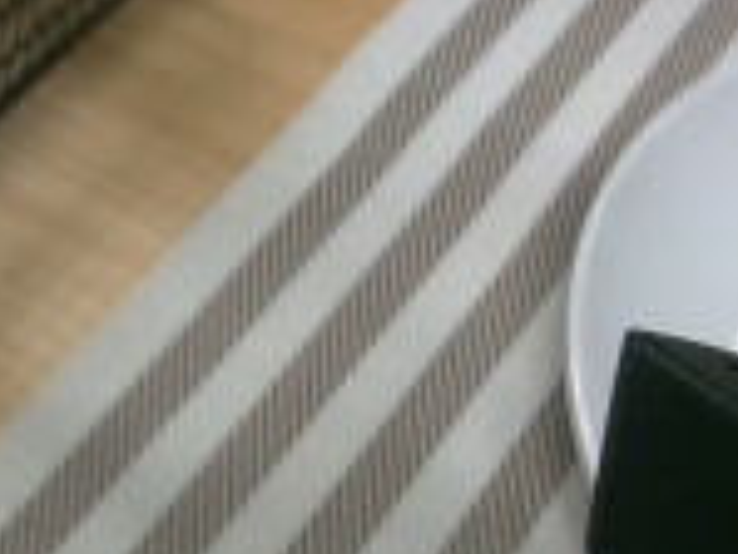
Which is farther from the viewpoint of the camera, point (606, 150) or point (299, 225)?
point (606, 150)

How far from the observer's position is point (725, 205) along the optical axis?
0.250m

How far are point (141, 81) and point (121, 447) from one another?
10.0 cm

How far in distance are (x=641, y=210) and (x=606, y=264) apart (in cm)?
1.8

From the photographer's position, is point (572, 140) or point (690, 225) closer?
point (690, 225)

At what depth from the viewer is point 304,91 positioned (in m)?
0.268

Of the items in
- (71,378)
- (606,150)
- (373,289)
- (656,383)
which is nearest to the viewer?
(656,383)

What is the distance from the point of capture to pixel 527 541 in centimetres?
20.9

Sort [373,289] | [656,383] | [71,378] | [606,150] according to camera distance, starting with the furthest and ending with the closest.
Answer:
[606,150] > [373,289] > [71,378] > [656,383]

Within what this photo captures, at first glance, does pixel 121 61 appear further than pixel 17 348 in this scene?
Yes

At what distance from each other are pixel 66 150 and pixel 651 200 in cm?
12.8

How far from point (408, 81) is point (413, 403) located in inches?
3.49

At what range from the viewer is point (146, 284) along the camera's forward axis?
231 mm

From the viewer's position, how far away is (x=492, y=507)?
212mm

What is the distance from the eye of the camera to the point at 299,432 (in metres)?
0.216

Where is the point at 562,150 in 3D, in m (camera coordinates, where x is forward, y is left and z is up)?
(0.266, -0.042, 0.029)

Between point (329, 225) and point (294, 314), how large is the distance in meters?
0.025

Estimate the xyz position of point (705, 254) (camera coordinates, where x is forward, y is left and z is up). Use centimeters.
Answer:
(24.3, -6.7, 0.4)

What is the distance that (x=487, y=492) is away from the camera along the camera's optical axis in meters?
0.214

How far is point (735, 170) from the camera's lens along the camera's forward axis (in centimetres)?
25.3

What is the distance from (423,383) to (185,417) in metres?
0.049

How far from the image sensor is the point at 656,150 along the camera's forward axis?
24.5cm

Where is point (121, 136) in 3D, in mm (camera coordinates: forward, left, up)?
(254, 59, 34)
